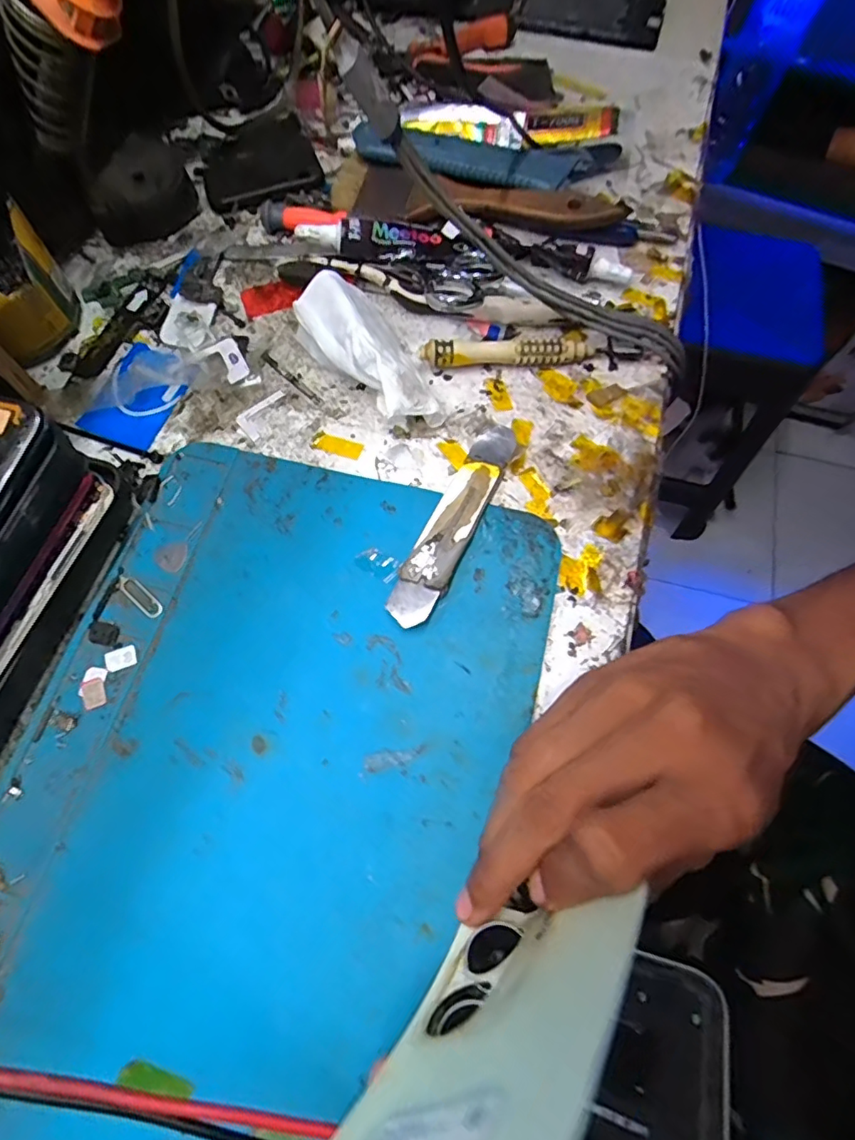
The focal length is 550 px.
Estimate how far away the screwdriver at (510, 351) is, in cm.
29.2
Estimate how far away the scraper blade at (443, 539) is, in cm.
25.8
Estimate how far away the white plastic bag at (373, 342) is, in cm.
28.2
